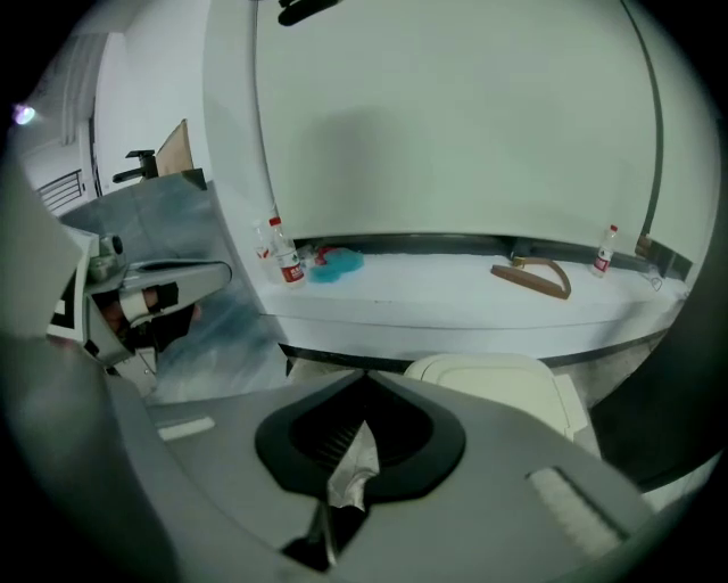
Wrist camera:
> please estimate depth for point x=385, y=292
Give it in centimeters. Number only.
47.1
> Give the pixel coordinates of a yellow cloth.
Not in view.
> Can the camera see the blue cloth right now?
Yes.
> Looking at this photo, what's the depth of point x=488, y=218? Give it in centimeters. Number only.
45.3
